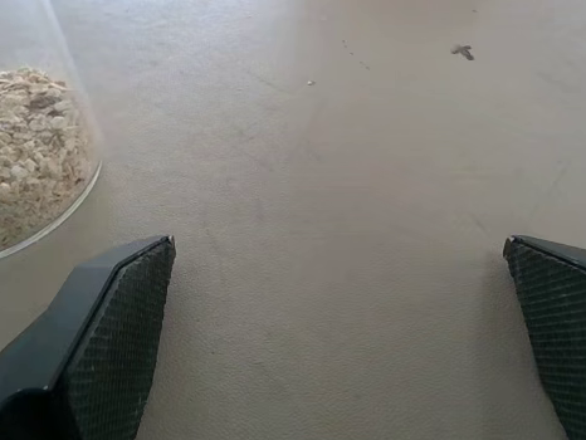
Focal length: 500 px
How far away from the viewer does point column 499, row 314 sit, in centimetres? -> 10.1
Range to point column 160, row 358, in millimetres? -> 97
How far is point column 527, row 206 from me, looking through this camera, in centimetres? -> 11.9
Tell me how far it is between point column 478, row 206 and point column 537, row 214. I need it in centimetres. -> 1.4
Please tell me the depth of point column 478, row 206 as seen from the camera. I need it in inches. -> 4.7
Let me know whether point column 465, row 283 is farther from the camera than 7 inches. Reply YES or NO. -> NO
